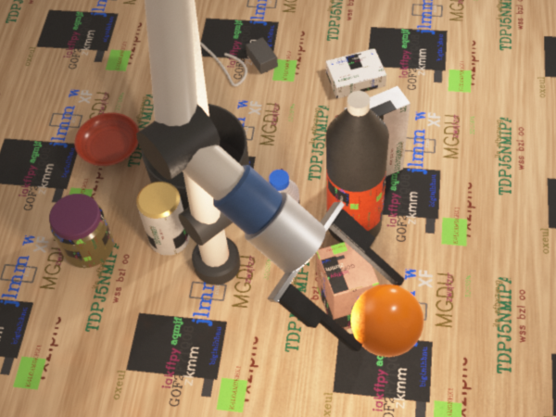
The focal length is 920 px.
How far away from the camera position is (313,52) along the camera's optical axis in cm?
168.4

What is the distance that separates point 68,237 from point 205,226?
230mm

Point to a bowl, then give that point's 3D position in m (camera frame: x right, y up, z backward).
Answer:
(107, 139), at (-0.298, 0.120, -1.597)

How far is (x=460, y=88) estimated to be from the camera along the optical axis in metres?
1.62

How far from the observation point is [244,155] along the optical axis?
1.45m

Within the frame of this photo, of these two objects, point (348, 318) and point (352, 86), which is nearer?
point (348, 318)

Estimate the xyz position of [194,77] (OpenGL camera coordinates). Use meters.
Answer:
(-0.081, 0.127, -0.889)

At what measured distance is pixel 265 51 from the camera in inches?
65.16

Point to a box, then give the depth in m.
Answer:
[342,281], 1.291 m

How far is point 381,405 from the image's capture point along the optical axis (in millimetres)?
1319

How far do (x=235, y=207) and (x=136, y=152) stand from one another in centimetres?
70.3

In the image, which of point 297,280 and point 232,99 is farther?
point 232,99

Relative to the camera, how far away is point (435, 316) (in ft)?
4.56

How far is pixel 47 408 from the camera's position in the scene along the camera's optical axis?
1342 millimetres

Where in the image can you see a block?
[261, 56]

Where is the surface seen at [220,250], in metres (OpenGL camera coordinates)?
(-0.087, -0.063, -1.382)

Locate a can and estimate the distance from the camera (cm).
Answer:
(162, 218), 137.2 cm

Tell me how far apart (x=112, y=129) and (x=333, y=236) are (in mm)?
441

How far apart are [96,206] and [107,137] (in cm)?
22.7

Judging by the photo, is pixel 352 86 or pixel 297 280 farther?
pixel 352 86

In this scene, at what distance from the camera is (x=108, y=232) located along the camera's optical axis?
4.752ft
